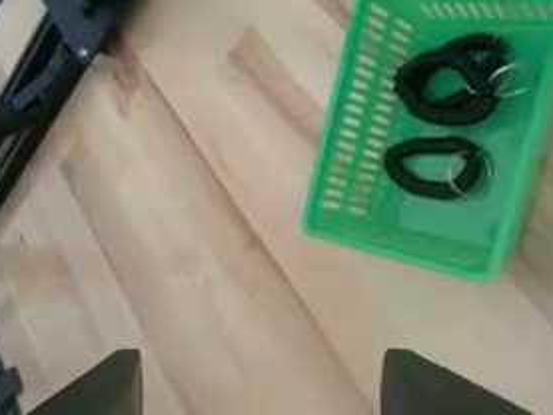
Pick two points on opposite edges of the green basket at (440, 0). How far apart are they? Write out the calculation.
Real size ≈ 11.5 cm
Edges: (340, 69), (550, 125)
Size in the image = sqrt((550 - 340)^2 + (125 - 69)^2) = 217 px
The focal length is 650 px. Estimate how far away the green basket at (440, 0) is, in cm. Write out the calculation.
Distance from the camera = focal length * real size / size in the image = 650 * 11.5 / 217 = 34.4 cm
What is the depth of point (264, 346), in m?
0.457
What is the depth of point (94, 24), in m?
0.563
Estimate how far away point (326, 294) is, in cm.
42.5
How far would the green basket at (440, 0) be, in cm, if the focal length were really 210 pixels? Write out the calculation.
Distance from the camera = focal length * real size / size in the image = 210 * 11.5 / 217 = 11.1 cm
